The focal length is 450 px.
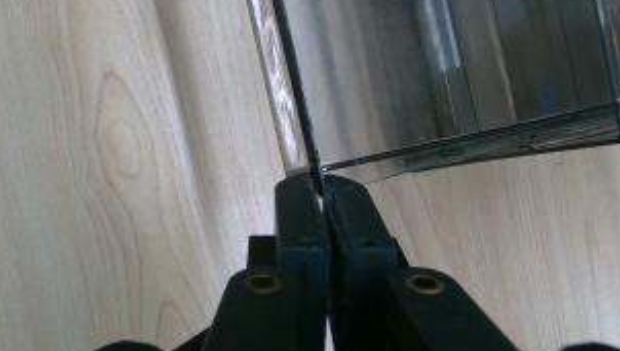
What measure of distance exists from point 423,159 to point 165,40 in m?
0.13

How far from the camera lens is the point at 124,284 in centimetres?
17.6

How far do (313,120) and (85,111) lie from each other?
3.83 inches

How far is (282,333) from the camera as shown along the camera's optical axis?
0.06 meters

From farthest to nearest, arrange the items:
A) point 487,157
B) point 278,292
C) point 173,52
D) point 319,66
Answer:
point 319,66 → point 173,52 → point 487,157 → point 278,292

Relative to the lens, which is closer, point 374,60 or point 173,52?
point 173,52

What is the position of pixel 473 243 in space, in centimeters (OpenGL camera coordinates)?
(8.1, -3.4, -22.8)

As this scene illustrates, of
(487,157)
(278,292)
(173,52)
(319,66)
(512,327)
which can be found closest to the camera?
(278,292)

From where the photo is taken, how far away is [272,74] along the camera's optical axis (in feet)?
0.66

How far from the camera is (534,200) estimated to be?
24.1 cm

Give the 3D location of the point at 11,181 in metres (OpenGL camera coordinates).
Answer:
(-0.117, -0.002, -0.165)

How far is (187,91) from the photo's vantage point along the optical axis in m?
0.19

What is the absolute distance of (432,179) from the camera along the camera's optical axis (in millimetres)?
223

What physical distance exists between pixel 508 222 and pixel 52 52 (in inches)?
8.91

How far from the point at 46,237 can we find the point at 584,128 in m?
0.19

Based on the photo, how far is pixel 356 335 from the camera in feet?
0.26

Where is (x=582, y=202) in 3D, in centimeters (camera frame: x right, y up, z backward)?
(14.6, -1.4, -25.0)

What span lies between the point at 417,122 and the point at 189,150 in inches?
4.32

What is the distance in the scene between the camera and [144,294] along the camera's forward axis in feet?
0.58

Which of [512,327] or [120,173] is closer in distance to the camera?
[120,173]

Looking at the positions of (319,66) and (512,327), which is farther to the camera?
(512,327)

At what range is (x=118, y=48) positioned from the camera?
0.594ft

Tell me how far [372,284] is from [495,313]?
0.18 m
